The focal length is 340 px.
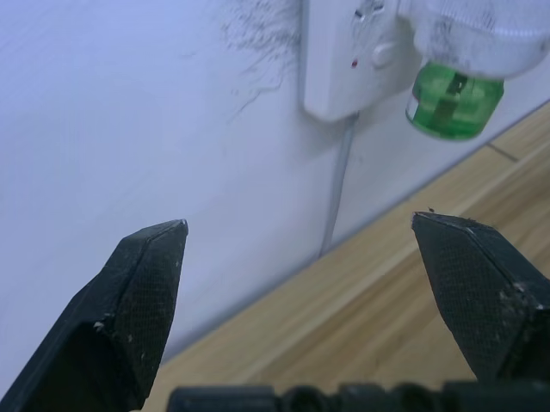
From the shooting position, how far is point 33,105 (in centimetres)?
14.9

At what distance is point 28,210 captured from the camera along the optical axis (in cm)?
17.6

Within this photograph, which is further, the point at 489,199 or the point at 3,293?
the point at 489,199

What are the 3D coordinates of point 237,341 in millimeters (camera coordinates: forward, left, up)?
(318, 36, -127)

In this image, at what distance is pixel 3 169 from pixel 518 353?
7.96 inches

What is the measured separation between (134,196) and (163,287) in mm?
145

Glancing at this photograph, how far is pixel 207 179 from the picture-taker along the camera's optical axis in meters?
0.234

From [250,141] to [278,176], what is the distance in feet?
0.187

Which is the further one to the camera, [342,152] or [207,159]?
[342,152]

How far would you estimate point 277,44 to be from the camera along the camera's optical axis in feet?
0.644

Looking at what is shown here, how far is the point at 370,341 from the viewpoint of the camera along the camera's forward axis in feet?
1.017

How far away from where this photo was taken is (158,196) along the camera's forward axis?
0.220 metres

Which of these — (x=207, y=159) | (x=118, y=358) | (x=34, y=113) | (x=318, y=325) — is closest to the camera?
(x=118, y=358)

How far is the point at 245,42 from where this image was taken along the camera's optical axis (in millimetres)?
187

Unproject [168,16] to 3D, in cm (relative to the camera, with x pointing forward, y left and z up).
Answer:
(16.0, 5.1, 9.0)

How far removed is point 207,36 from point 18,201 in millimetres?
128

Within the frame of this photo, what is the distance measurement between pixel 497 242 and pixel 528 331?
0.021 m

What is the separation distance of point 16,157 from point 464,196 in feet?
1.462

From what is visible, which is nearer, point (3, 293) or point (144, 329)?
point (144, 329)

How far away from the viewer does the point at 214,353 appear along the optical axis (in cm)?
31.2

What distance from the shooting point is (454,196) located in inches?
16.62

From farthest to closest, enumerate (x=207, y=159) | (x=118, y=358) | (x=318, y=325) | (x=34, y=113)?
(x=318, y=325) → (x=207, y=159) → (x=34, y=113) → (x=118, y=358)

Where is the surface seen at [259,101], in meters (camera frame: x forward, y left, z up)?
(0.217, 0.010, 0.067)
